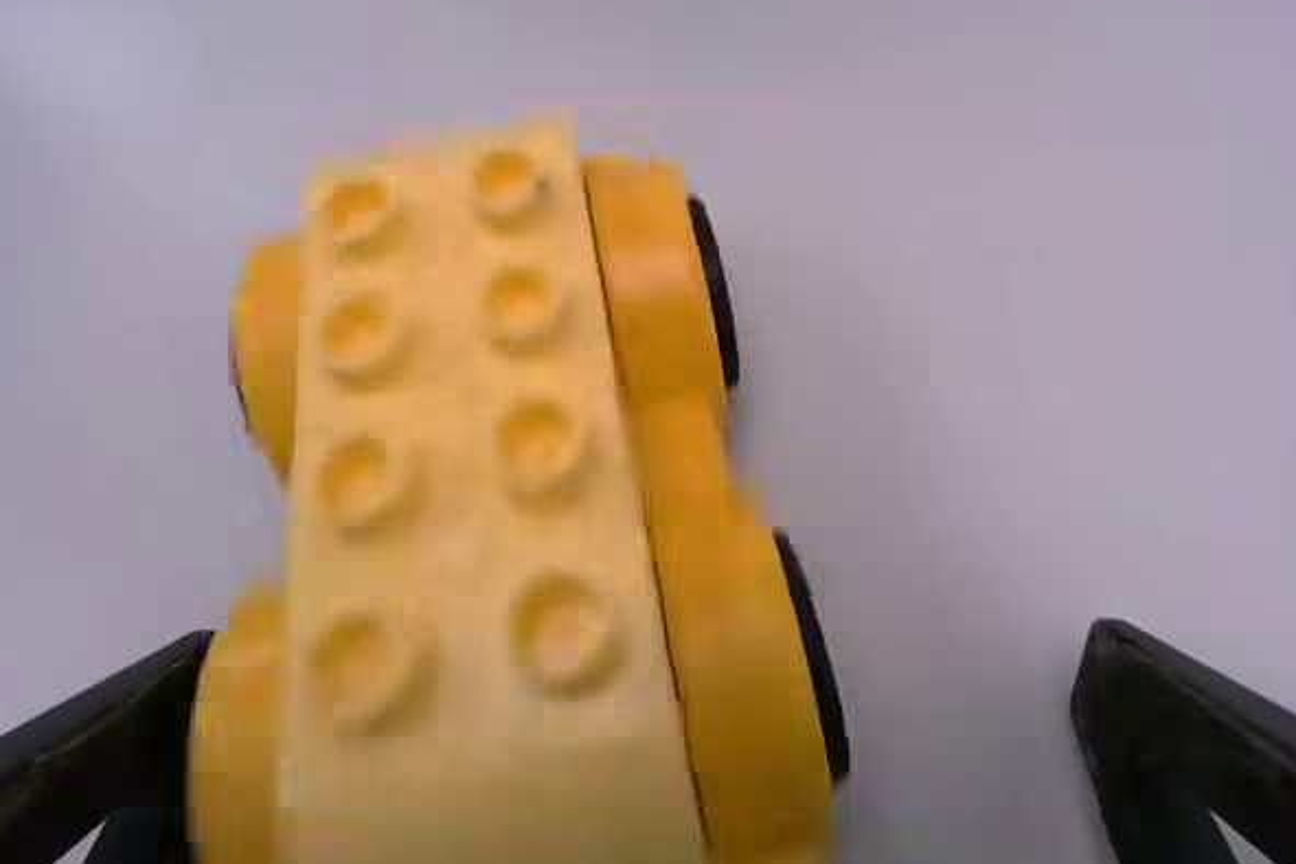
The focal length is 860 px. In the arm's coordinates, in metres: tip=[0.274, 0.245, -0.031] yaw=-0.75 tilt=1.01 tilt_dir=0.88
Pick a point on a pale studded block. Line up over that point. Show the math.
Pale studded block: pixel (448, 571)
Where the gripper would land: (658, 676)
Gap right in the picture ~ -0.015 m
Gap up in the picture ~ 0.003 m
Picture right, in the arm's axes = (cos(yaw), sin(yaw)) = (cos(-0.75), sin(-0.75)) = (0.732, -0.682)
Picture up, in the arm's axes = (-sin(yaw), cos(yaw)) = (0.682, 0.732)
Move = gap right * picture right + gap up * picture up = -0.015 * (0.732, -0.682) + 0.003 * (0.682, 0.732) = (-0.009, 0.012) m
New position = tip + move = (0.274, 0.245) + (-0.009, 0.012) = (0.265, 0.257) m
Distance to move = sqrt((-0.009)**2 + 0.012**2) = 0.015 m
Already lined up (within 0.02 m)? 0.015 < 0.02, so yes
